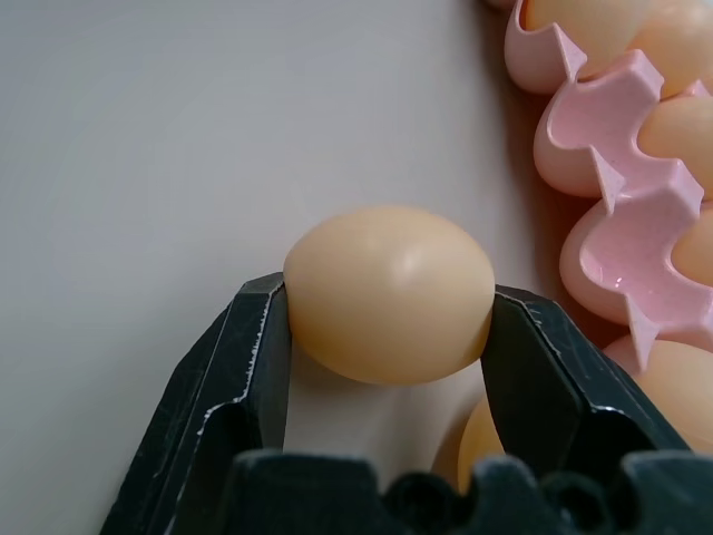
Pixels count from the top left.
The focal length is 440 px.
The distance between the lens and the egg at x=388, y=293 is 8.0 cm.
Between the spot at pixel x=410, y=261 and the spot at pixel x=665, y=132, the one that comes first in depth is the spot at pixel x=410, y=261.
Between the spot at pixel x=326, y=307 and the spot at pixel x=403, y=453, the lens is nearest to the spot at pixel x=326, y=307.
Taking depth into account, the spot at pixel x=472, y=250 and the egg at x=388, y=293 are 2.2 cm apart.
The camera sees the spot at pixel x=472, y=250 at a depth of 8.9 cm.
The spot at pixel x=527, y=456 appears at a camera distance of 7.2 cm.
